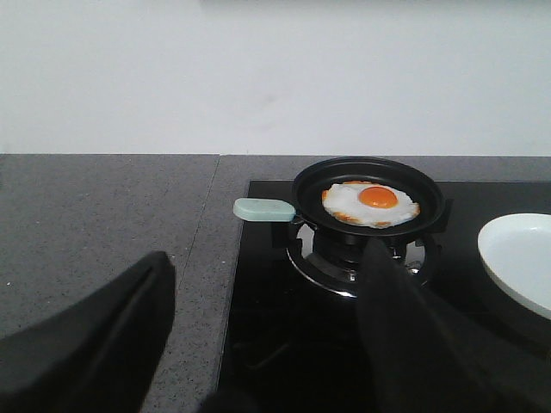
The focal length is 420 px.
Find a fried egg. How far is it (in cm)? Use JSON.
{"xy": [358, 202], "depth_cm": 47.9}
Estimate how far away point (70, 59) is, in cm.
68.0
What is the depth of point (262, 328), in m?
0.419
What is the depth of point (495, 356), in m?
0.073
